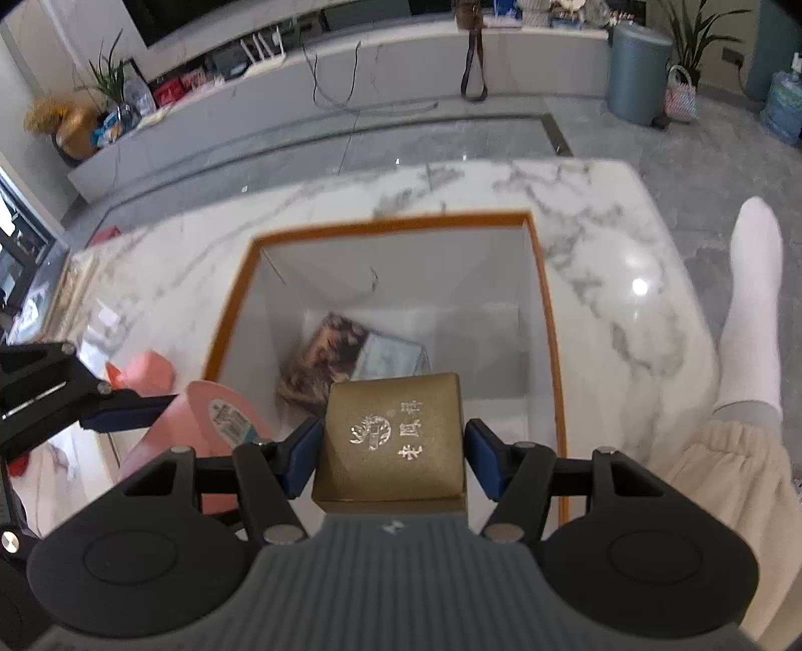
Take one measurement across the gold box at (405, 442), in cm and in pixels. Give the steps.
True span ≈ 4.8 cm
Endpoints: (323, 441), (463, 443)
Span in pixels = √((463 − 323)² + (443 − 441)²) = 140 px
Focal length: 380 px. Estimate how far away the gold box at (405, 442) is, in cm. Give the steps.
Depth = focal length × true span ÷ span in pixels = 380 × 4.8 ÷ 140 = 13.0 cm
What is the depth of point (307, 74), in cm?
127.9
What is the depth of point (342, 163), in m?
1.236
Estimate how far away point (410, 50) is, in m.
1.174
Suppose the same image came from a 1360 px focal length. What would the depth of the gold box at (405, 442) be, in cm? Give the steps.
Depth = focal length × true span ÷ span in pixels = 1360 × 4.8 ÷ 140 = 46.6 cm
